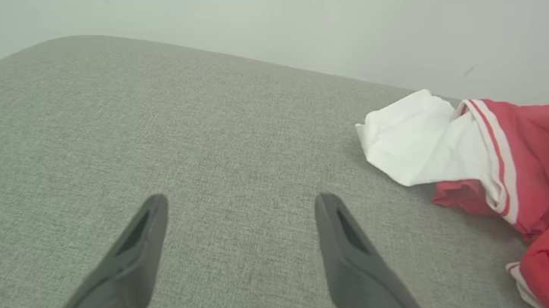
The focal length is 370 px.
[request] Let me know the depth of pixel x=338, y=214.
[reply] 4.0 in
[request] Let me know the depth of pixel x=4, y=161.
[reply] 9.1 in
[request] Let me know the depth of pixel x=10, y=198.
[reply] 8.1 in
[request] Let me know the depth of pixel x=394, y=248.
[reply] 8.6 in
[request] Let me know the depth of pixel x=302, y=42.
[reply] 23.8 in
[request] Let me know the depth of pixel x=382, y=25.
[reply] 23.1 in
